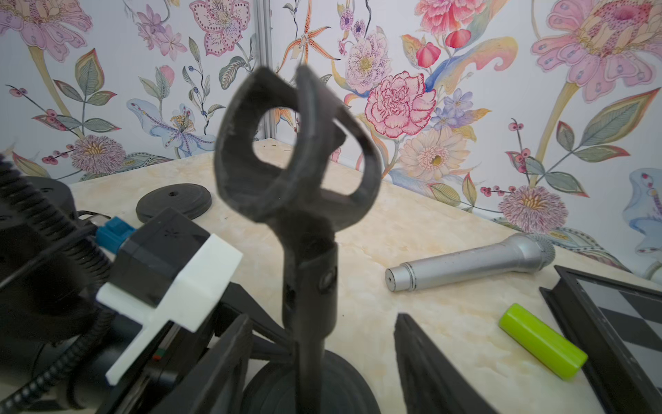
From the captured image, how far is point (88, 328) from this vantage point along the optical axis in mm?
134

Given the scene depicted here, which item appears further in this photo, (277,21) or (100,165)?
(277,21)

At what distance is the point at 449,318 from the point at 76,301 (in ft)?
1.05

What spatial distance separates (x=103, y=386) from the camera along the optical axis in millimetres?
132

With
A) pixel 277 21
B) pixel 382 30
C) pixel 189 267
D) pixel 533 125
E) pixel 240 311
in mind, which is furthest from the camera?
pixel 277 21

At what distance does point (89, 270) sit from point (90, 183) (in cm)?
50.1

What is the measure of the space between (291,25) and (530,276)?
28.81 inches

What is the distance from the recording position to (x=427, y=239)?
15.15 inches

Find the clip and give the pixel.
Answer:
(286, 150)

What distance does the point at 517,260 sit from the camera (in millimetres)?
303

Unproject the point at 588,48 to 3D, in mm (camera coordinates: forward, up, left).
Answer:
(323, 195, -372)

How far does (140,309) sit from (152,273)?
23 millimetres

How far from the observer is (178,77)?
574mm

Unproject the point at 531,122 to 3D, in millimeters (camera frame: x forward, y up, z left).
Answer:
(385, 118, -346)

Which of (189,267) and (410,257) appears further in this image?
(410,257)

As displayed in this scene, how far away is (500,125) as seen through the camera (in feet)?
1.35

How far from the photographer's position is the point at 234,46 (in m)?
0.65

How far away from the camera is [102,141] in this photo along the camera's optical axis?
20.06 inches
